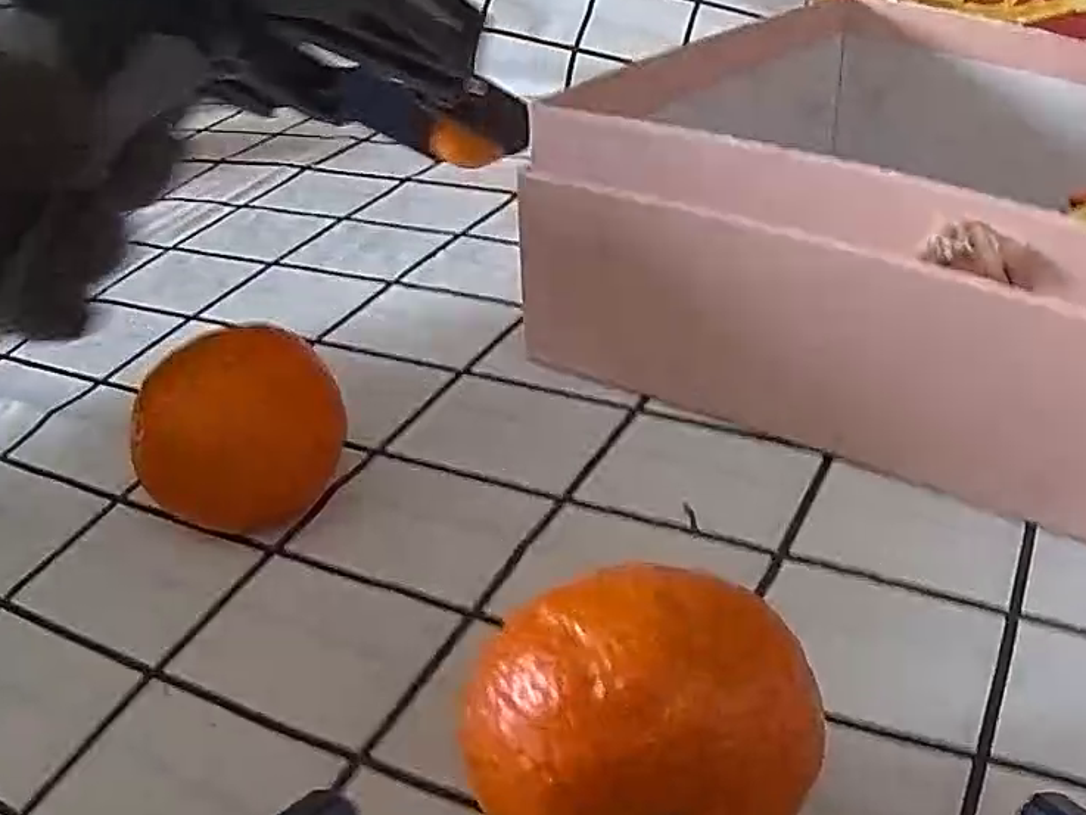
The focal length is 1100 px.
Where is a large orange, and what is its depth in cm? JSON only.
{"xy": [638, 711], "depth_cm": 12.7}
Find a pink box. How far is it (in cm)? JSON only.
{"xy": [728, 212], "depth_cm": 22.4}
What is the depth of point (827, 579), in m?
0.212
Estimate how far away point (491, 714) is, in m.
0.134
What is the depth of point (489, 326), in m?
0.289
